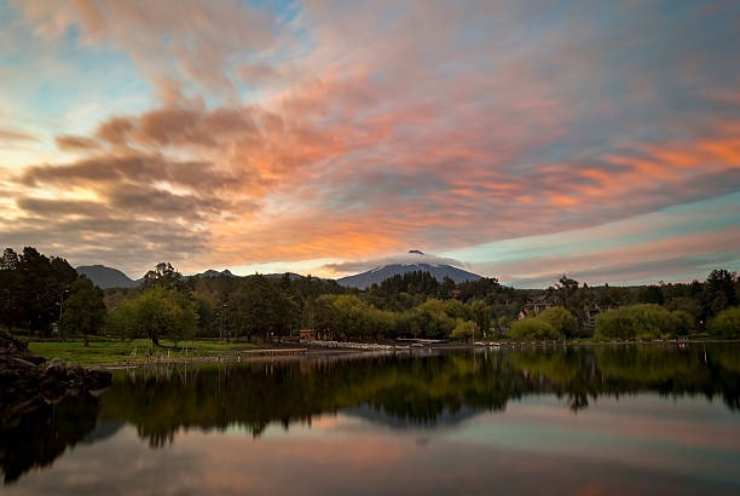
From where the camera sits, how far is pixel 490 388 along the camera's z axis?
42875mm

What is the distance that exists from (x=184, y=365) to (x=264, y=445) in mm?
52819

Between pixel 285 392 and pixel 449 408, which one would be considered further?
pixel 285 392

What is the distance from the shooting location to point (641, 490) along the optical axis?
1591 centimetres

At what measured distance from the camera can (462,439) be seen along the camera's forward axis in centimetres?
2348

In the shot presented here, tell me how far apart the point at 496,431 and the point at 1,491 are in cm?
2019

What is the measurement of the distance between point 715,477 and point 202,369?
56.6m

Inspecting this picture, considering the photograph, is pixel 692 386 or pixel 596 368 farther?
pixel 596 368

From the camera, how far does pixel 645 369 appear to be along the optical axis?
58031mm

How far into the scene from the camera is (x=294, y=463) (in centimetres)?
1991

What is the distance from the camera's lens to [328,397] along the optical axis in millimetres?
38188

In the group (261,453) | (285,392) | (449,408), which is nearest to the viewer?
(261,453)

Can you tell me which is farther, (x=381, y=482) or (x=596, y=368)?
(x=596, y=368)

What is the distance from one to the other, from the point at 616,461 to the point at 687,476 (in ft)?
8.29

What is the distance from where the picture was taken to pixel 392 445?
74.2ft

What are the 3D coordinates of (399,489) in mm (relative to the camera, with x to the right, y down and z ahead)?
(942, 7672, 16266)

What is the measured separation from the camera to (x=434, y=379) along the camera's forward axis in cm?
5066

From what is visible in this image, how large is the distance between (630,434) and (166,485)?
2039 centimetres

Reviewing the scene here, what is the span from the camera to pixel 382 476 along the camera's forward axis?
18.0 meters

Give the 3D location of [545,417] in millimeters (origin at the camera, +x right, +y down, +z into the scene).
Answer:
(9960, 9618, 28953)

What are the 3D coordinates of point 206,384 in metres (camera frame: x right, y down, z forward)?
(-14.84, 12.32, 46.31)

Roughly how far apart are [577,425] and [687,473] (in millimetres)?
8954

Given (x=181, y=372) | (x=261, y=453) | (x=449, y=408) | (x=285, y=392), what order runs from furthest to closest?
(x=181, y=372) > (x=285, y=392) > (x=449, y=408) > (x=261, y=453)
